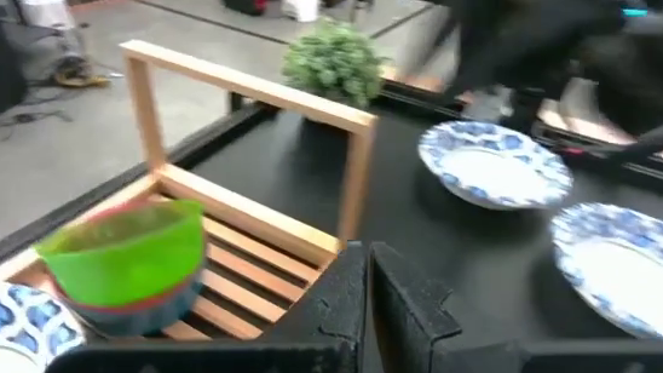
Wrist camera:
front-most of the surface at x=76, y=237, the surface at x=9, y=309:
the surface at x=9, y=309
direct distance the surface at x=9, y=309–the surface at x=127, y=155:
2052mm
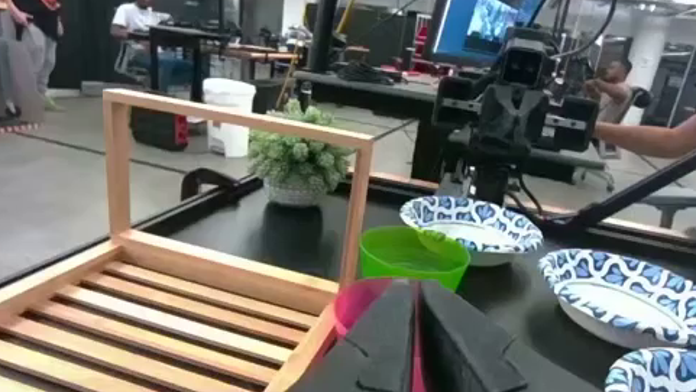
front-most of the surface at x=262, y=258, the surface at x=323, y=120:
the surface at x=262, y=258
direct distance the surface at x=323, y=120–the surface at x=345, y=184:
196mm
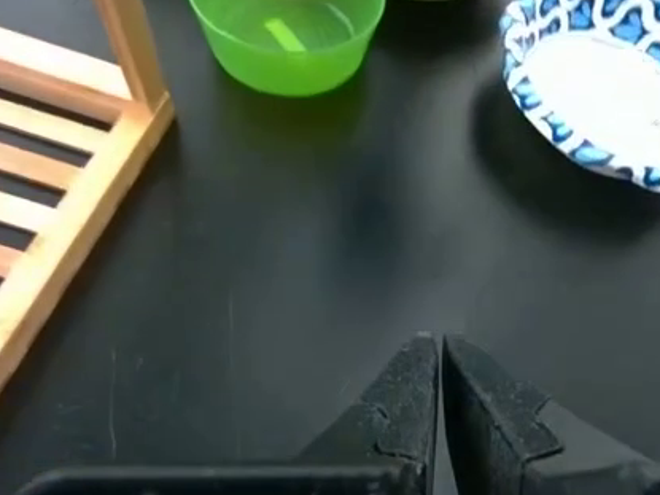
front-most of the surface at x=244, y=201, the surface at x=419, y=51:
the surface at x=244, y=201
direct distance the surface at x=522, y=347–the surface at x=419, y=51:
227mm
